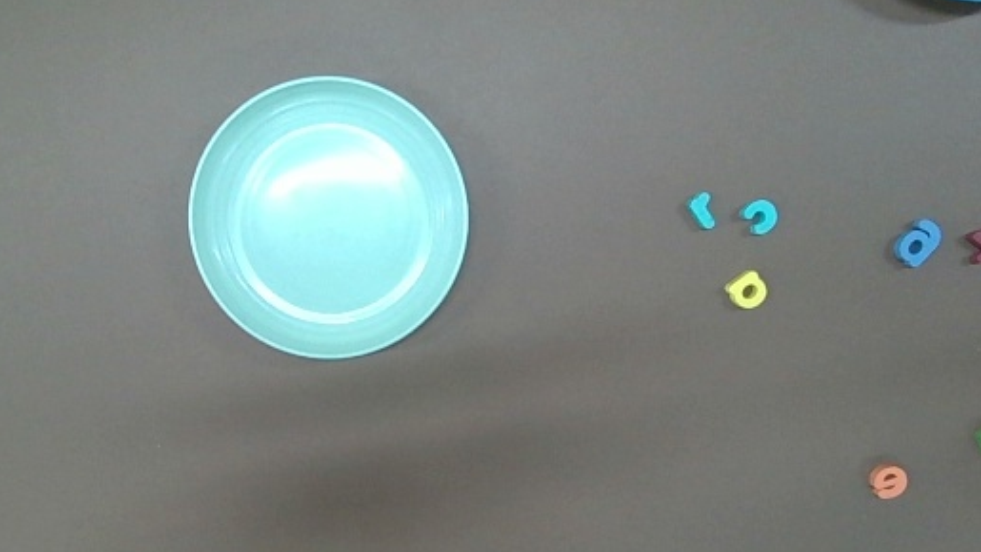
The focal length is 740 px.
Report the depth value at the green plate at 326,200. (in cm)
53.5cm
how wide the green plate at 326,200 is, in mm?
197mm
